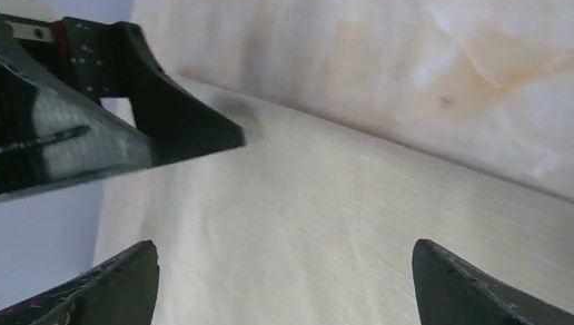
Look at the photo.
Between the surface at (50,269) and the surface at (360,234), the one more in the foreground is the surface at (360,234).
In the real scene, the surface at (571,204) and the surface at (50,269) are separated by 799 mm, point to point.
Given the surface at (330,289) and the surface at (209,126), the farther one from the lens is the surface at (209,126).
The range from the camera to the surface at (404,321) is 206 mm.
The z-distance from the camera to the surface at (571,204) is 153 mm.
